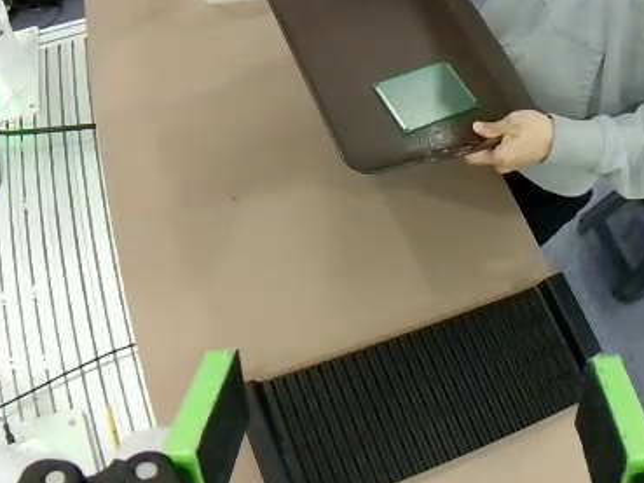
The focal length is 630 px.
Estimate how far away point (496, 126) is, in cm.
75.7
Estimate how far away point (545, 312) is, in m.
0.85
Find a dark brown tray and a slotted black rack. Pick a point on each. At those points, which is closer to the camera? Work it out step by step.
Dark brown tray: at (381, 13), depth ~ 86.1 cm
Slotted black rack: at (342, 428), depth ~ 73.6 cm
Depths: 73.6 < 86.1
Closer to the camera: slotted black rack
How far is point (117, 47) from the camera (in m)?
0.98
